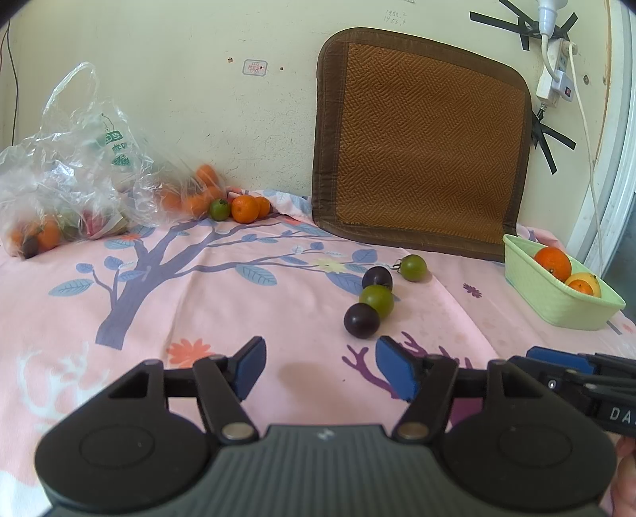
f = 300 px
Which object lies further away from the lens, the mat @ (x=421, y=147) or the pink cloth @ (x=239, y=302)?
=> My answer is the mat.
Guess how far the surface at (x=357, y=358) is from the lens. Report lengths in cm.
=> 19.3 centimeters or so.
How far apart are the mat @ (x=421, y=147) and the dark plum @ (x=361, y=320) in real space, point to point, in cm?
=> Close to 33.5 centimeters.
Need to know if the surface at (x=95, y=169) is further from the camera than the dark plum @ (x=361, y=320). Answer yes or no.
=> yes
